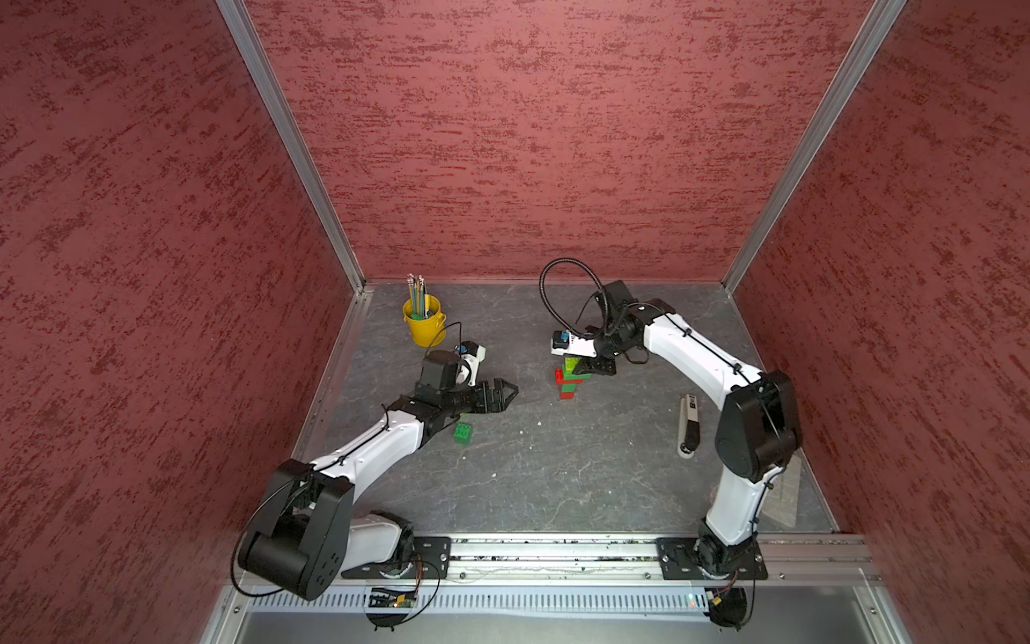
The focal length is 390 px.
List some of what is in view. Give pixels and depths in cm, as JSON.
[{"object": "pencils in cup", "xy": [418, 295], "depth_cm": 100.8}]
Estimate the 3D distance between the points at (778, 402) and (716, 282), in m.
0.835
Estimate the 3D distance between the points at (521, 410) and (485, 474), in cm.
16.9
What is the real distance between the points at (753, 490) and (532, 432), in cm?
48.8
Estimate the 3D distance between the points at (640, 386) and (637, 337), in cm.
38.2
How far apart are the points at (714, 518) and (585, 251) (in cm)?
75.5
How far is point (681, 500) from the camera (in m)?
0.832
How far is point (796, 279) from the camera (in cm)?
97.5
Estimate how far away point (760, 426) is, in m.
0.488
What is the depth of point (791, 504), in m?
0.797
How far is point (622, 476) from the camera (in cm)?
86.3
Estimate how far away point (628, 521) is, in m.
0.806
